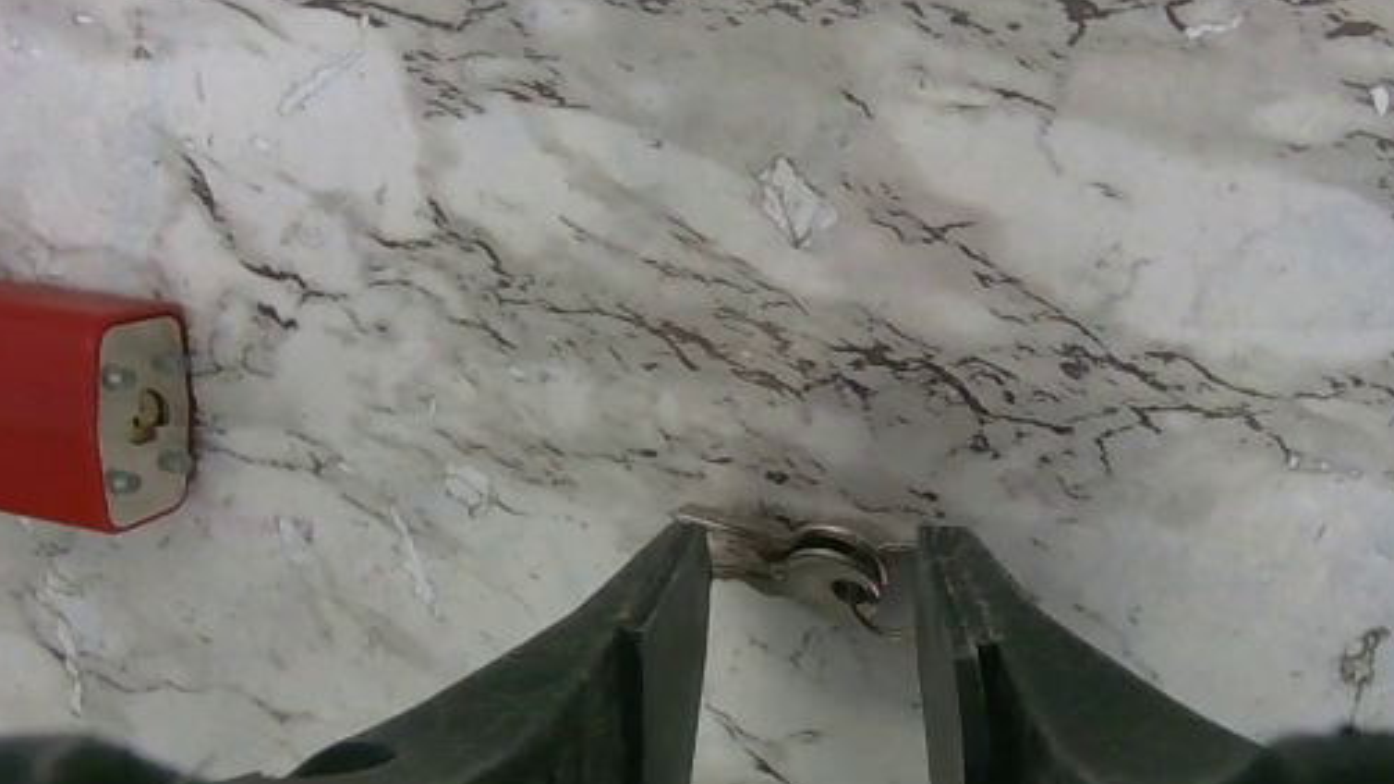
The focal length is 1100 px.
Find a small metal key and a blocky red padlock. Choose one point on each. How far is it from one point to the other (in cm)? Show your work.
Small metal key: pixel (816, 555), depth ≈ 15.6 cm
Blocky red padlock: pixel (76, 405), depth ≈ 15.3 cm
Gap in the image plane ≈ 10.7 cm
Depth gap = 15.6 - 15.3 = 0.3 cm
Straight-line distance = √(gap in the image plane² + depth gap²) = √(10.7² + 0.3²) = 10.7 cm
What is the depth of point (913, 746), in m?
0.166
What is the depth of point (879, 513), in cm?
15.6
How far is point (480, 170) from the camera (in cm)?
15.1
